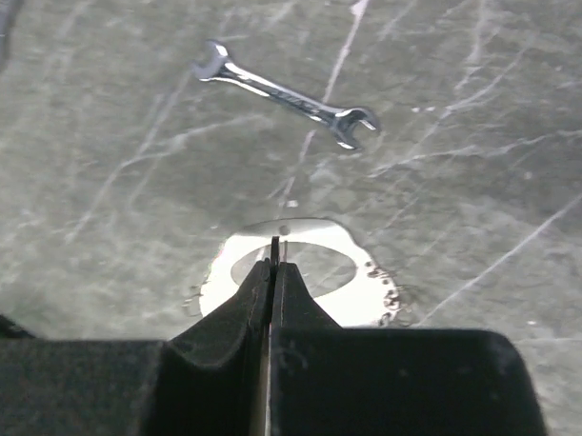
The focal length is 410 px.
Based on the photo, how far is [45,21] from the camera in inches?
16.12

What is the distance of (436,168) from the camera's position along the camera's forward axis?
311 mm

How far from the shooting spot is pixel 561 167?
11.28 inches

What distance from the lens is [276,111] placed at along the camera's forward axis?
345 mm

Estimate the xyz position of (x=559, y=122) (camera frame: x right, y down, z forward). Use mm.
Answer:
(188, -67, 285)

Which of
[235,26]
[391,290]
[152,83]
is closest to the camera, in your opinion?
[391,290]

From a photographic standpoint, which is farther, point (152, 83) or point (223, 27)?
point (152, 83)

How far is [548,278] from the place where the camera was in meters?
0.295

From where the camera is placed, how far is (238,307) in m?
0.097

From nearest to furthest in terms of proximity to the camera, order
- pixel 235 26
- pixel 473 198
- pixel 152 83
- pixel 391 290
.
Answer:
pixel 473 198 → pixel 391 290 → pixel 235 26 → pixel 152 83

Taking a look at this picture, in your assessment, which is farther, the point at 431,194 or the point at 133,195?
the point at 133,195

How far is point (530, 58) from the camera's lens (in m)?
0.287

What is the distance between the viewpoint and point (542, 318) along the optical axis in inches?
11.72

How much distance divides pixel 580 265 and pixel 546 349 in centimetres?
6.7

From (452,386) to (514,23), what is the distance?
1.089 ft

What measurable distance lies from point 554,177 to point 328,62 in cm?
18.8

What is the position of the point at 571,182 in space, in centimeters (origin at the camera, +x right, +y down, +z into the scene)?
(19.6, -2.5, 28.5)

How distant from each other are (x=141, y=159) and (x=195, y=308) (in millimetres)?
149

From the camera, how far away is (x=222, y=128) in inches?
14.23

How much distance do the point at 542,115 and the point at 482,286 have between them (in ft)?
0.425

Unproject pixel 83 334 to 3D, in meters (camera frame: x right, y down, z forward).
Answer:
(-0.216, 0.121, 0.429)

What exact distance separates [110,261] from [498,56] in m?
0.382

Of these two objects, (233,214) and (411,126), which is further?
(233,214)
